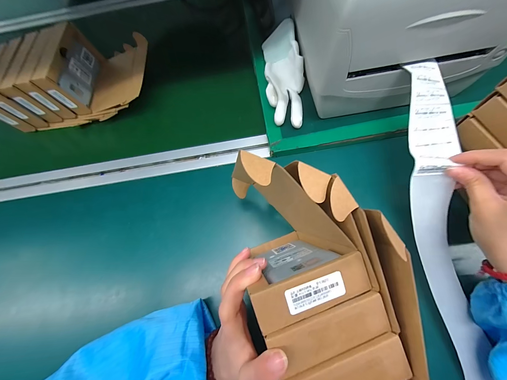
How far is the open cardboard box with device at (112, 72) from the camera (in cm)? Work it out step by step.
Endpoints: (35, 68), (145, 68)
Physical size ≈ 18.2 cm
Size in pixels = 145 - 35 = 110 px
Focal length ≈ 220 px
Depth = focal length * physical size / size in pixels = 220 * 18.2 / 110 = 36.4 cm
